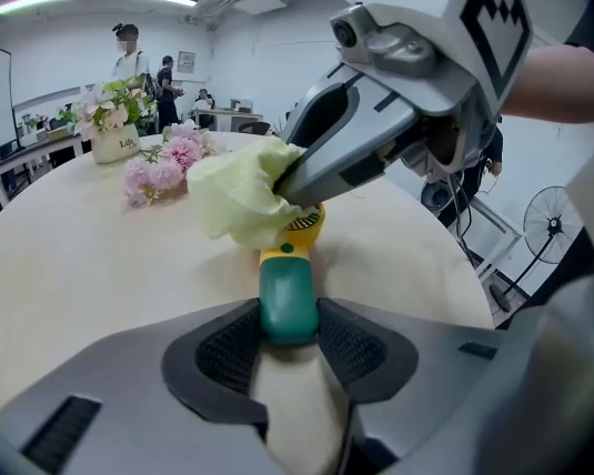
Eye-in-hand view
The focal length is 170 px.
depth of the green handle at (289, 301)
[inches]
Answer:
3.9
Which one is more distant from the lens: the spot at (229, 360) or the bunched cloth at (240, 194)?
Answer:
bunched cloth at (240, 194)
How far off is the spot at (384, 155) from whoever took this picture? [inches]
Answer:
3.0
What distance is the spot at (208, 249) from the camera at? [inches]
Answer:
5.7
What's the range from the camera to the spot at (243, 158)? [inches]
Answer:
3.4
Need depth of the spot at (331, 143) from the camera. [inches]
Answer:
3.2
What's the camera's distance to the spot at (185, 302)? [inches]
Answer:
4.1
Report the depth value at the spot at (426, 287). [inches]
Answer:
6.5
